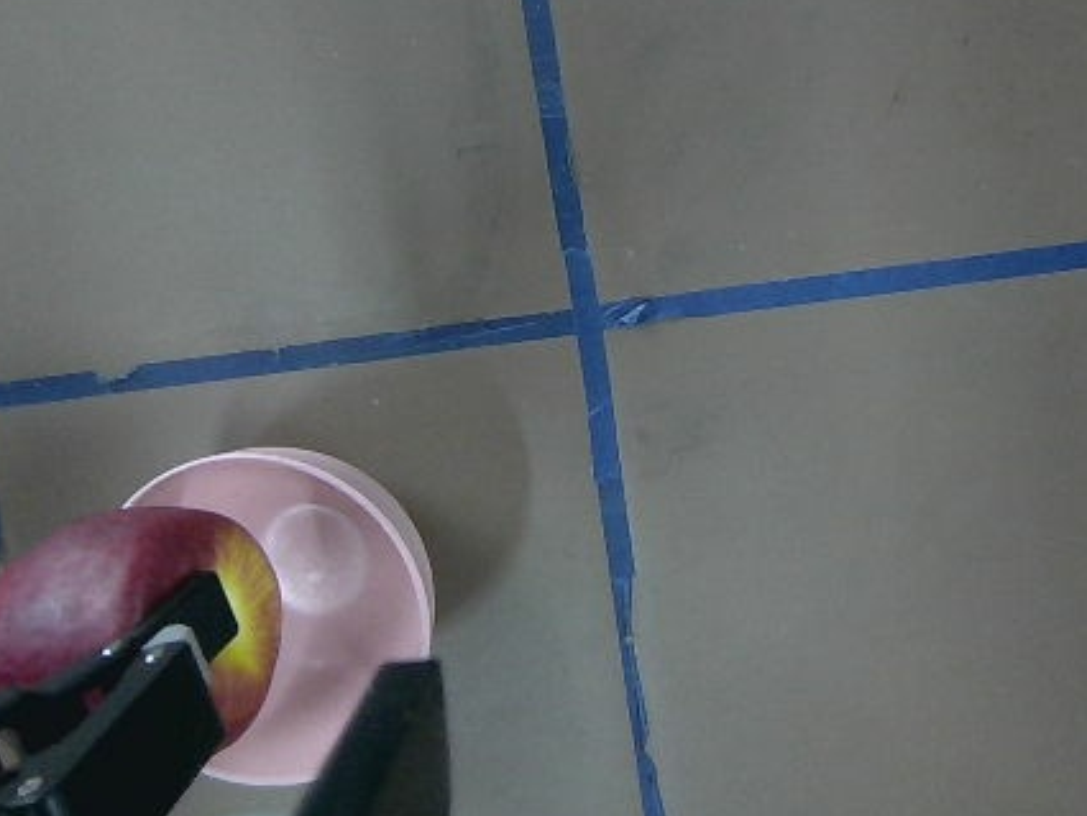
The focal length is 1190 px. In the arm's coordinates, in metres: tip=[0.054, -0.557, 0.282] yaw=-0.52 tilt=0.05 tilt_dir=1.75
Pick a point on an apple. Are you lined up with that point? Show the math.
Apple: pixel (60, 602)
Going straight down, the gripper lands at: (774, 358)
Offset right in the picture ≈ -0.200 m
Offset up in the picture ≈ -0.044 m
Picture right, in the arm's axes = (cos(yaw), sin(yaw)) = (cos(-0.52), sin(-0.52)) = (0.868, -0.497)
Picture up, in the arm's axes = (-sin(yaw), cos(yaw)) = (0.497, 0.868)
Move = offset right × picture right + offset up × picture up = -0.200 × (0.868, -0.497) + (-0.044) × (0.497, 0.868) = (-0.195, 0.061) m
New position = tip + move = (0.054, -0.557) + (-0.195, 0.061) = (-0.141, -0.496) m
Length of the move = √((-0.195)² + 0.061²) = 0.204 m
Lined up (within 0.02 m)? 0.204 ≥ 0.02, so no
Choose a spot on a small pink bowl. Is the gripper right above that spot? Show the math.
Small pink bowl: pixel (344, 546)
Going straight down, the gripper lands at: (774, 358)
Offset right in the picture ≈ -0.168 m
Offset up in the picture ≈ -0.071 m
Picture right, in the arm's axes = (cos(yaw), sin(yaw)) = (cos(-0.52), sin(-0.52)) = (0.868, -0.497)
Picture up, in the arm's axes = (-sin(yaw), cos(yaw)) = (0.497, 0.868)
Move = offset right × picture right + offset up × picture up = -0.168 × (0.868, -0.497) + (-0.071) × (0.497, 0.868) = (-0.181, 0.022) m
New position = tip + move = (0.054, -0.557) + (-0.181, 0.022) = (-0.127, -0.535) m
Length of the move = √((-0.181)² + 0.022²) = 0.182 m
Lined up (within 0.02 m)? 0.182 ≥ 0.02, so no
